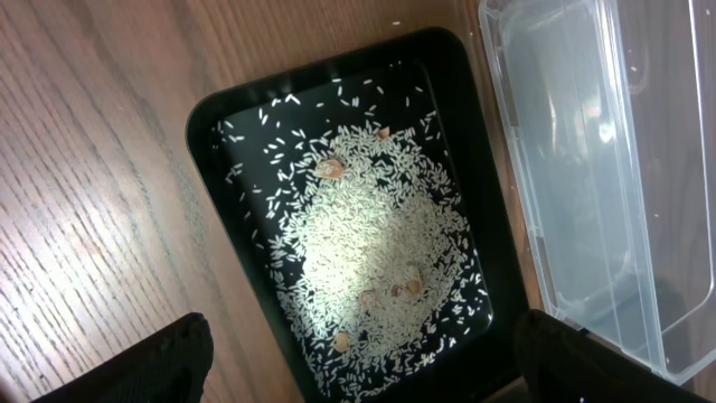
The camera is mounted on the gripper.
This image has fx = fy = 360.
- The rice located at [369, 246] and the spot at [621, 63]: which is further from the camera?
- The spot at [621, 63]
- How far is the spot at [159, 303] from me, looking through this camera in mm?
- Approximately 242mm
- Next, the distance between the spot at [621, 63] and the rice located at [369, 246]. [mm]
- Approximately 295mm
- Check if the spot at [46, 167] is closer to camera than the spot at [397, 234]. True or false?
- True
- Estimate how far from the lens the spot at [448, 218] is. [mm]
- Approximately 304mm
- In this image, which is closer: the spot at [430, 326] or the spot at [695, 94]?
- The spot at [430, 326]
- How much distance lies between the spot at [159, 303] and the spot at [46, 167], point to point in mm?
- Approximately 106mm
